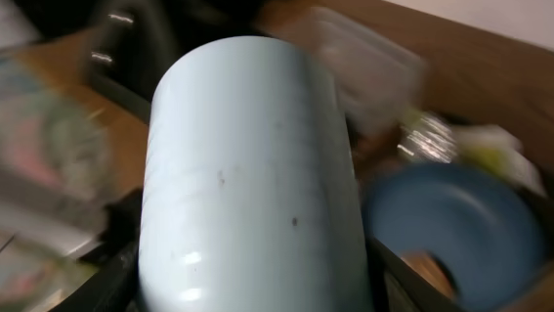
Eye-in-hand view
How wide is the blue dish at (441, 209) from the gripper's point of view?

Roughly 0.124 m.

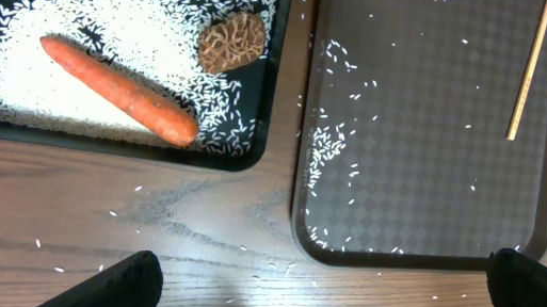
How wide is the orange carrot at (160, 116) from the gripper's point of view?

Roughly 0.022 m.

